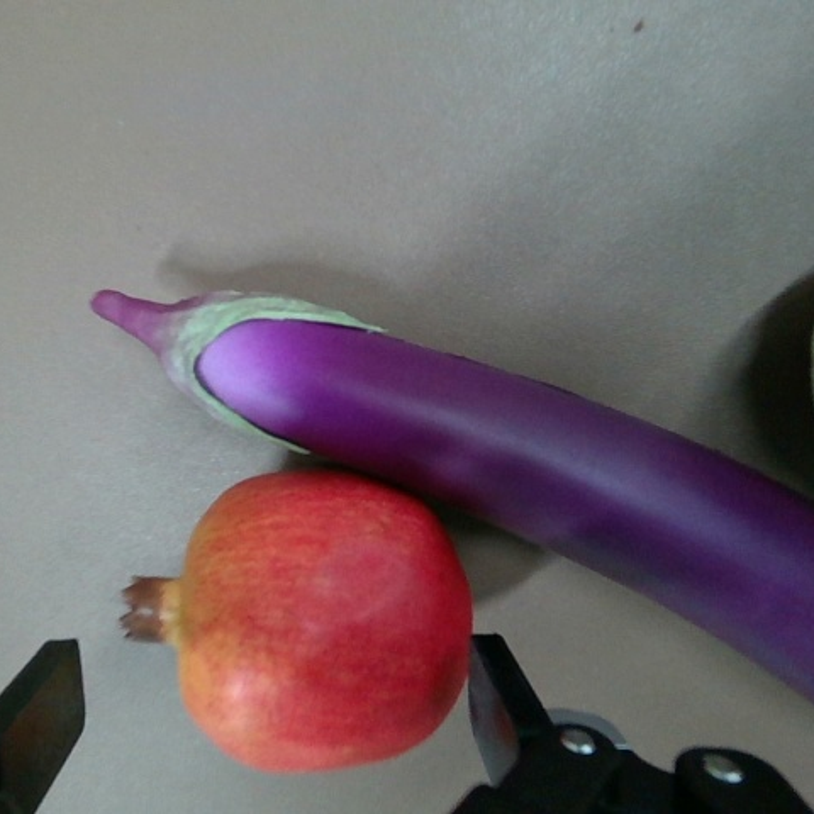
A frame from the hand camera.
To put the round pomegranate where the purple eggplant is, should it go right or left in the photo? right
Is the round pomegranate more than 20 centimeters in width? nope
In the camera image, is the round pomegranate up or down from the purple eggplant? down
